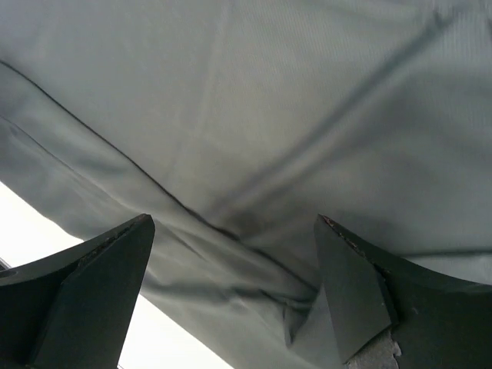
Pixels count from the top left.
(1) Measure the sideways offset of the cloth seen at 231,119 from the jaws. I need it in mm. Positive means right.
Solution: -4
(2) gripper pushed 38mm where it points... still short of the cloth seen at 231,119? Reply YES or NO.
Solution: YES.
